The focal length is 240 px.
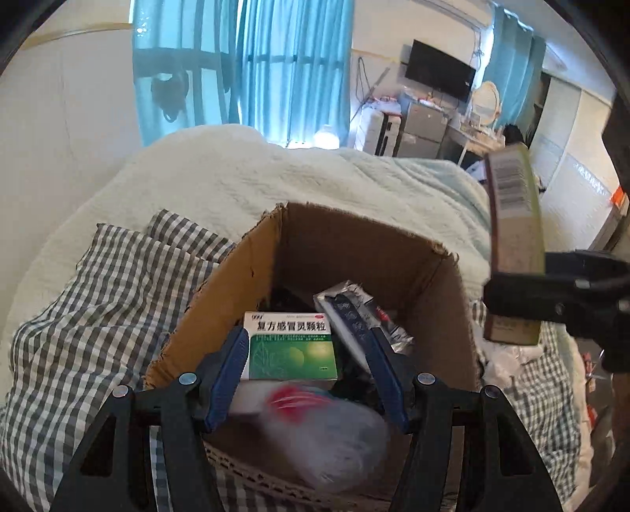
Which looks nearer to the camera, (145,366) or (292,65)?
(145,366)

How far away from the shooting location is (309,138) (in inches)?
82.12

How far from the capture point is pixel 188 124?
97.7 cm

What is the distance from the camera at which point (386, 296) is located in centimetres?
32.6

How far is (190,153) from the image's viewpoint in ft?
1.68

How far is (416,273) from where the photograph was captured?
0.947 ft

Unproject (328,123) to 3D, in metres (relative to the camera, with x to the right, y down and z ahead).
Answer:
(0.199, -1.336, 1.939)

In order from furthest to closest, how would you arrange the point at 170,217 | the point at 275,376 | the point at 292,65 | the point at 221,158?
1. the point at 292,65
2. the point at 221,158
3. the point at 170,217
4. the point at 275,376

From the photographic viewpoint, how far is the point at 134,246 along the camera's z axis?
294 mm

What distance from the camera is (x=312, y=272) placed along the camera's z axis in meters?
0.34

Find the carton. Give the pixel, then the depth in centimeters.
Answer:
[311, 275], 34.2 centimeters

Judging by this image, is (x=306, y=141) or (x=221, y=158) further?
(x=306, y=141)

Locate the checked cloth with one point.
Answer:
(98, 295)

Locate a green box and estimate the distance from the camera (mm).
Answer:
(291,346), 216 mm

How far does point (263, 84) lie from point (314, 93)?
0.47 metres

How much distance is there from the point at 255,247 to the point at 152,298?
18.6 centimetres

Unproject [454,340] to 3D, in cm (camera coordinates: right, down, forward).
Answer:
(14.1, 6.9, 19.3)

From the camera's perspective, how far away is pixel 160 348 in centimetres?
24.9

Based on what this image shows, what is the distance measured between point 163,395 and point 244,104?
7.721 feet

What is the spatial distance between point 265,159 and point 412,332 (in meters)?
0.51
